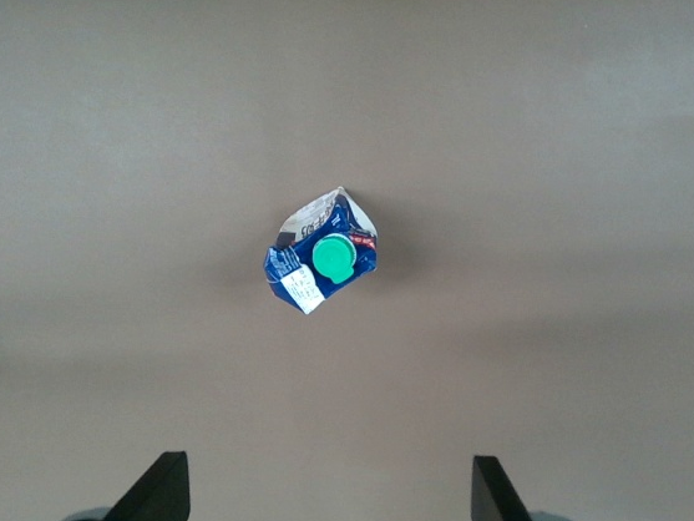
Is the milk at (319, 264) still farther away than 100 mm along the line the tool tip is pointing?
Yes.

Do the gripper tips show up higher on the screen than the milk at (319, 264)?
No.

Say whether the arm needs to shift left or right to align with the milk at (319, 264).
For the milk at (319, 264), it's left.

